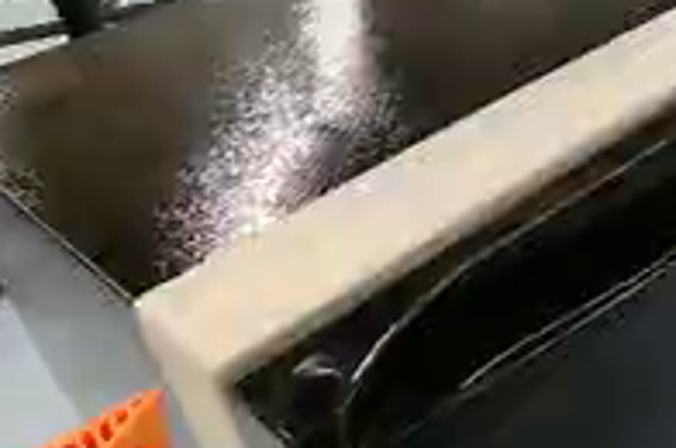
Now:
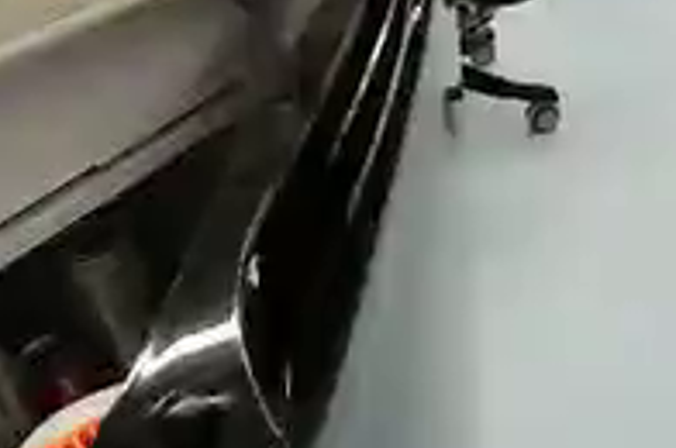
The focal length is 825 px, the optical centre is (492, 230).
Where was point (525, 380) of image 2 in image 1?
out of view
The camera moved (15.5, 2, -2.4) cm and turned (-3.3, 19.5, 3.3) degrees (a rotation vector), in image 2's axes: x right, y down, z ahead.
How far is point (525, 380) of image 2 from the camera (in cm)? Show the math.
In image 1: out of view, so can't triangulate
Depth ~ 120.3 cm
